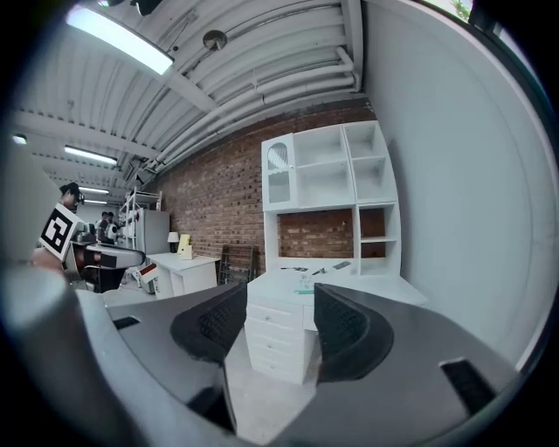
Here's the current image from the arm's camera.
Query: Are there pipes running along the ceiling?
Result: Yes, there are.
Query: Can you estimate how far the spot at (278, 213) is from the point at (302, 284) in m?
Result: about 0.692 meters
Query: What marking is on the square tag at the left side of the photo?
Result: It has a blocky black-and-white pattern, like a printed code marker.
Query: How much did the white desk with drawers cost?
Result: The photo doesn't show the desk's price, so I can't tell.
